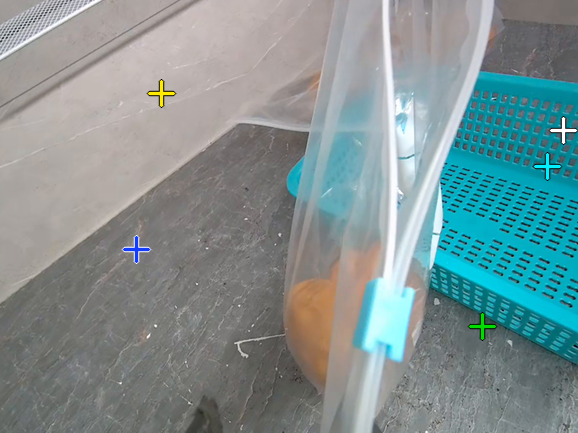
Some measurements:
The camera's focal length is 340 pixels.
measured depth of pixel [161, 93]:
62.7 centimeters
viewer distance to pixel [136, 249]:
55.0 centimeters
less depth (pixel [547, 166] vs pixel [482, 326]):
pixel [482, 326]
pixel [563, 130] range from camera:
39.2 centimeters
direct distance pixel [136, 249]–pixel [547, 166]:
58.5 centimeters
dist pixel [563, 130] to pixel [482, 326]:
22.7 centimeters
